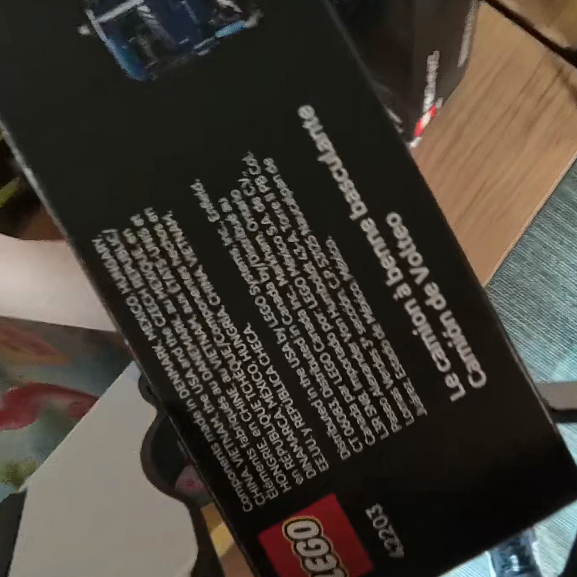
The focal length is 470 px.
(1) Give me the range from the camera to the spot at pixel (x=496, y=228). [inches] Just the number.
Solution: 13.7
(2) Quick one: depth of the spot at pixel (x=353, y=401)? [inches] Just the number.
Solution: 4.1
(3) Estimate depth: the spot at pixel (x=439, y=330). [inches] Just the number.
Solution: 4.0
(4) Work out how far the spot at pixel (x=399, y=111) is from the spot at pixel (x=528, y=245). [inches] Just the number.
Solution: 29.9
